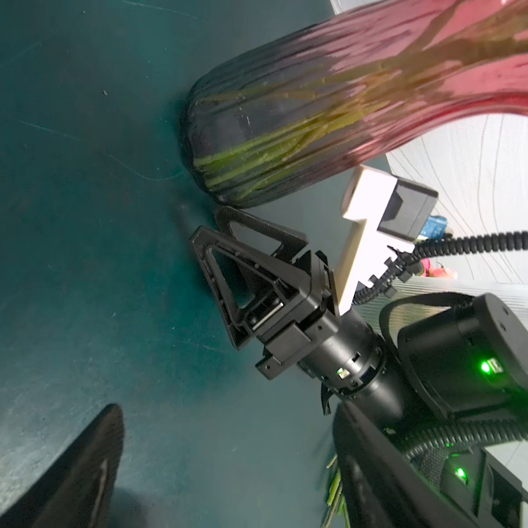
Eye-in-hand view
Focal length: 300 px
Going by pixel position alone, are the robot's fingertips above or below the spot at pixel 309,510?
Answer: In the frame, the robot's fingertips are above the spot at pixel 309,510.
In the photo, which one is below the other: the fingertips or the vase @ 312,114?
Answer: In the photo, the fingertips are below the vase @ 312,114.
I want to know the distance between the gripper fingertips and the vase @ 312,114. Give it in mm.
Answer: 157 millimeters, roughly.
